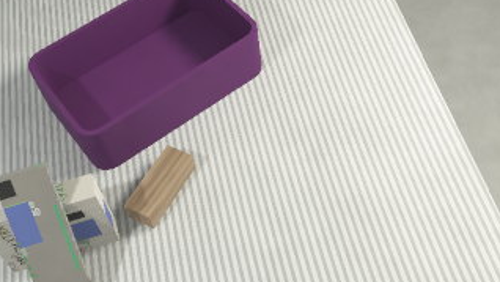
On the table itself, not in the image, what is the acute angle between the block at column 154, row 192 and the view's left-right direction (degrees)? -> 61
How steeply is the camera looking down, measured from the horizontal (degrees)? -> 54
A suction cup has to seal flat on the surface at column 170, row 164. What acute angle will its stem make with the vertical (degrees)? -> 0
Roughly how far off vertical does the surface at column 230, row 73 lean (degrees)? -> 0
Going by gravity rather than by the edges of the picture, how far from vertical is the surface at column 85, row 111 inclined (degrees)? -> 90
